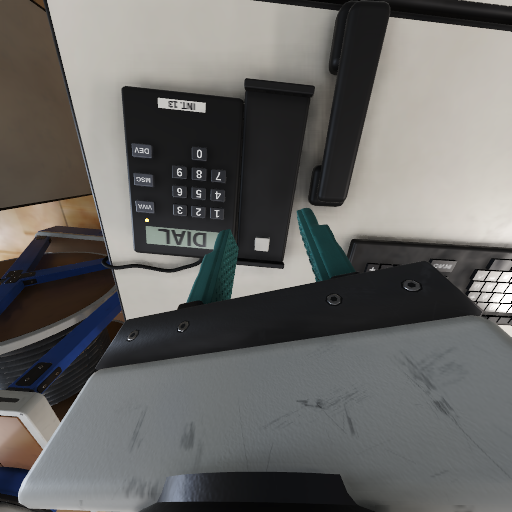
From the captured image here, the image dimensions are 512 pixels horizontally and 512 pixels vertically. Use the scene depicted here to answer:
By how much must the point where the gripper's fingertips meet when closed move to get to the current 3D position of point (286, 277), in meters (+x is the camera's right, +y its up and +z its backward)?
(0.043, -0.055, -0.172)

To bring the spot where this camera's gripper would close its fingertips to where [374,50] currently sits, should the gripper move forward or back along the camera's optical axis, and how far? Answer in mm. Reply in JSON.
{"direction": "forward", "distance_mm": 25}

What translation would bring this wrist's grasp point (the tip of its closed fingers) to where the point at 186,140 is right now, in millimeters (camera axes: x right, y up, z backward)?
(-84, 107, -62)

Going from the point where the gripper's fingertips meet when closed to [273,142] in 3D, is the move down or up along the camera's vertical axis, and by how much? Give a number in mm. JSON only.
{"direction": "up", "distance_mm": 108}

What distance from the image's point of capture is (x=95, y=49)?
0.21 metres

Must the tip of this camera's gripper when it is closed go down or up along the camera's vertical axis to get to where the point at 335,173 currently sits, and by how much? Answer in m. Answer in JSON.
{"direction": "up", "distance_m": 0.073}

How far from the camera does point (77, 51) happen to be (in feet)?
0.69

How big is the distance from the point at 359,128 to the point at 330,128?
2.9 centimetres

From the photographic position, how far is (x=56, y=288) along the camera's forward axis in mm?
648

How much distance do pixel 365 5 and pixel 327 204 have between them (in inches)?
6.67

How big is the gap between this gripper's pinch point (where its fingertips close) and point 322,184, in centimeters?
12.1

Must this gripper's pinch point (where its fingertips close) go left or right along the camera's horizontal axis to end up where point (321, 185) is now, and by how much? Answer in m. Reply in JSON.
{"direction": "right", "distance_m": 0.069}

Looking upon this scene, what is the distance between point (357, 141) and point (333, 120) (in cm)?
3.4

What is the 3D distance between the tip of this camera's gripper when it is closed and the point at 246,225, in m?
0.11

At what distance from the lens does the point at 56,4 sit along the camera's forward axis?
194 millimetres

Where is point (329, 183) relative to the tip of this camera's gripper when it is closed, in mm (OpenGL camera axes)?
(77, 64, -73)

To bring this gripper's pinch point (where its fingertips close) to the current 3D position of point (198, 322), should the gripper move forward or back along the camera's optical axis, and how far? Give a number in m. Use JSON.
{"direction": "back", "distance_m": 0.085}

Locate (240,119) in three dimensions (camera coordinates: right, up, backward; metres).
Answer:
(-0.017, 0.147, -0.209)

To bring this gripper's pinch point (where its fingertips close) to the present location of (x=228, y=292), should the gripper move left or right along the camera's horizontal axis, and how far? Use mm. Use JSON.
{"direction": "left", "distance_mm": 24}

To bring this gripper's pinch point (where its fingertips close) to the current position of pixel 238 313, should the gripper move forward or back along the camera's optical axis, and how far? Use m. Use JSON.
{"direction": "back", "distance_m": 0.087}
